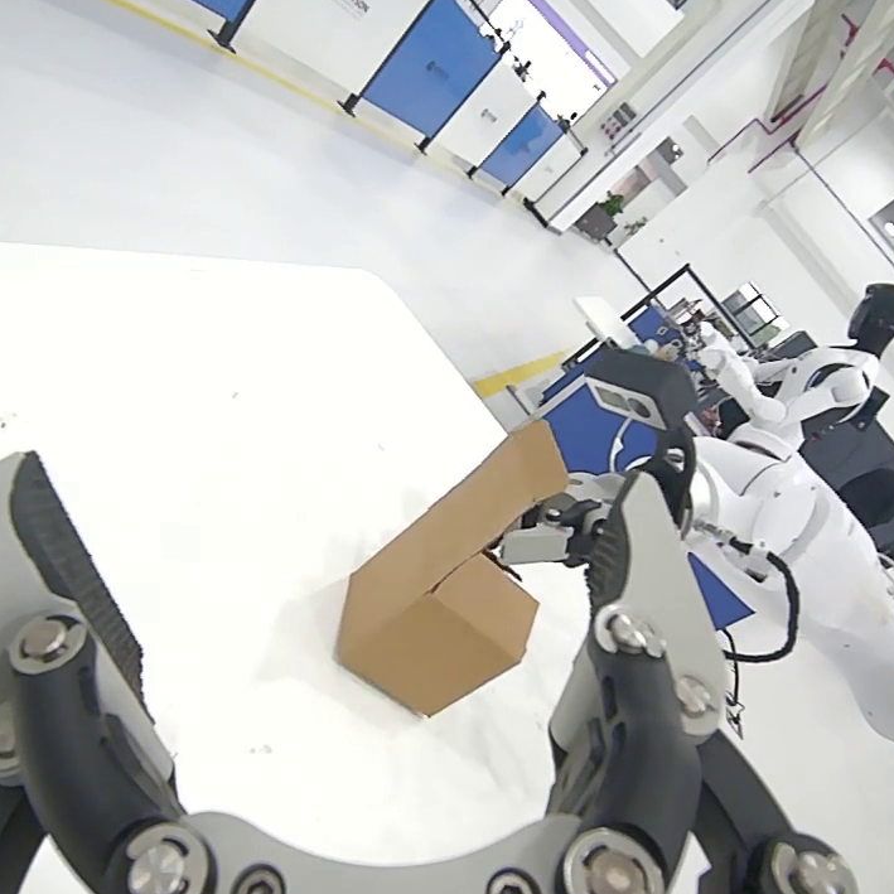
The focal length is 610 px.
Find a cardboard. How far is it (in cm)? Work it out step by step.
Position in the image: (433, 621)
Edge pixels: (420, 517), (527, 639)
Apparent size = sqrt((527 - 420)^2 + (639 - 517)^2) = 162 px
Actual size ≈ 10.1 cm
Depth = focal length * actual size / apparent size = 610 * 10.1 / 162 = 38.0 cm
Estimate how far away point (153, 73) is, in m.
2.426
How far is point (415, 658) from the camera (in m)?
0.369
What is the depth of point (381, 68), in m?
4.118
